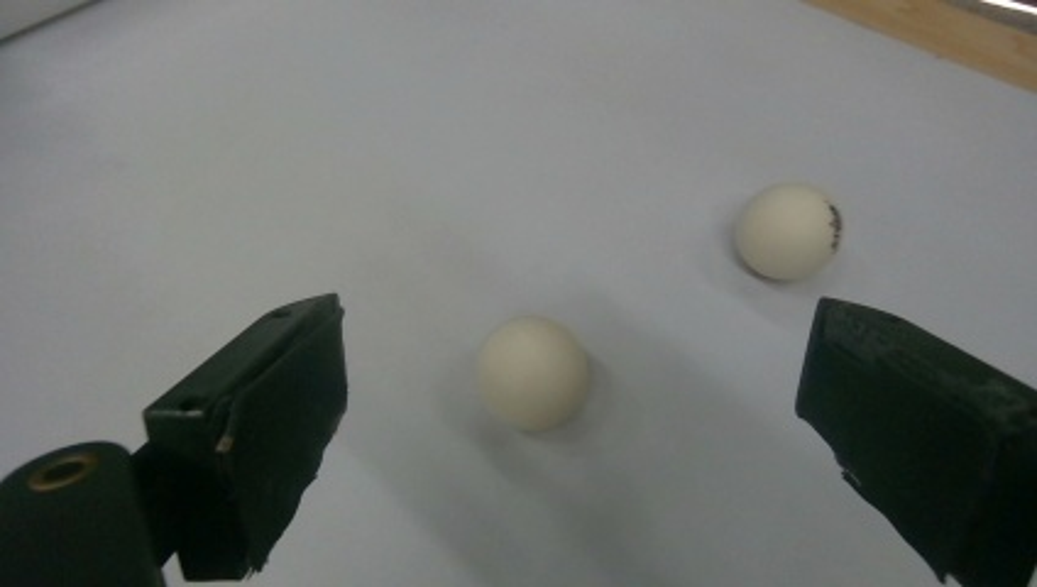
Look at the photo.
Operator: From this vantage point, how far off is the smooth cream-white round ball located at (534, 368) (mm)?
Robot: approx. 174mm
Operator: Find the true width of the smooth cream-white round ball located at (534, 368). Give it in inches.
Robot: approx. 1.5in
